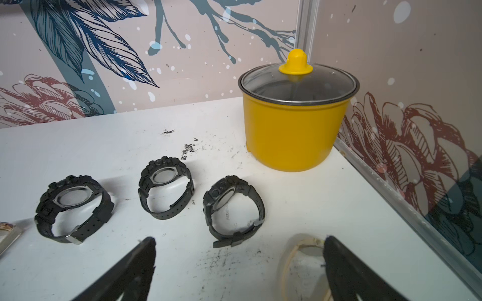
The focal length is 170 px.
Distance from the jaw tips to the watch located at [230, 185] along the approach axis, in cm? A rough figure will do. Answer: about 10 cm
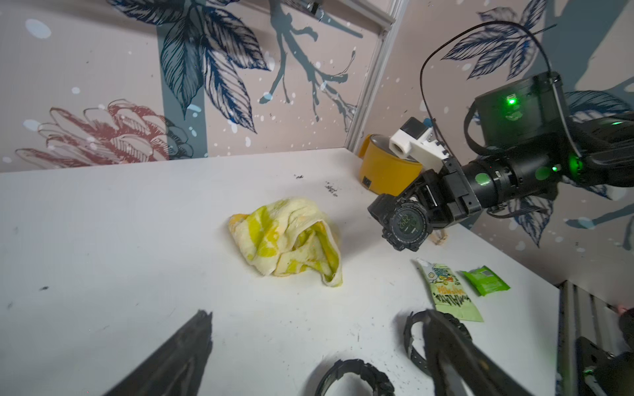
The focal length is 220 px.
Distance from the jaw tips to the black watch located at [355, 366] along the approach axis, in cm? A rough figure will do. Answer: about 7 cm
